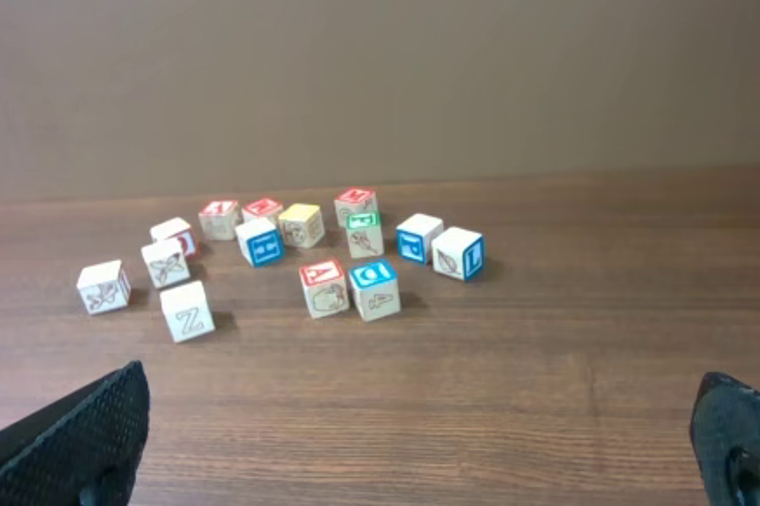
Which way should I jog the tool to line it up with the red-faced cube seen at (359, 202), left or right?
Answer: left
How far past the fingertips, in the pointing direction, is the red-faced cube seen at (359, 202)? Use centimetres.
Answer: 41.4 cm
